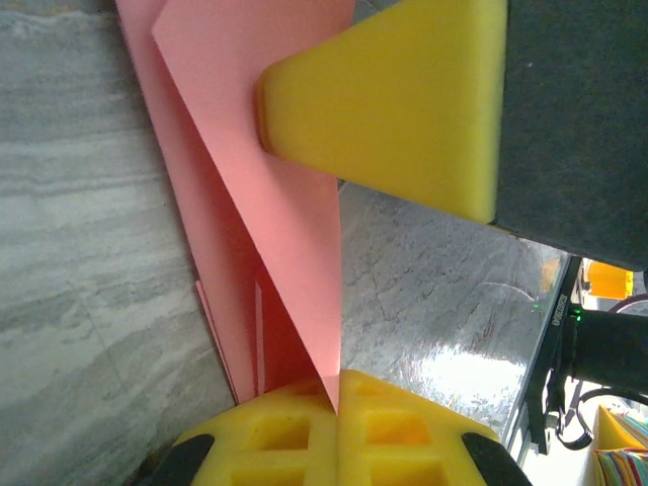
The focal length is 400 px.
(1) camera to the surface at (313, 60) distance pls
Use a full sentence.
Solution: The picture puts the surface at (313, 60) at a depth of 61 millimeters.
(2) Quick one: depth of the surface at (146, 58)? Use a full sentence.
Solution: The range from the camera to the surface at (146, 58) is 60 millimeters.
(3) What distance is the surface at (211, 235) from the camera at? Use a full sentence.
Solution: From the look of it, the surface at (211, 235) is 71 millimeters from the camera.
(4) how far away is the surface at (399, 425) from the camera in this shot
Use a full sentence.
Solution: From the viewpoint of this photo, the surface at (399, 425) is 71 millimeters away.
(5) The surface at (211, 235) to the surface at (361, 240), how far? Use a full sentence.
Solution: The 3D distance between the surface at (211, 235) and the surface at (361, 240) comes to 51 millimeters.
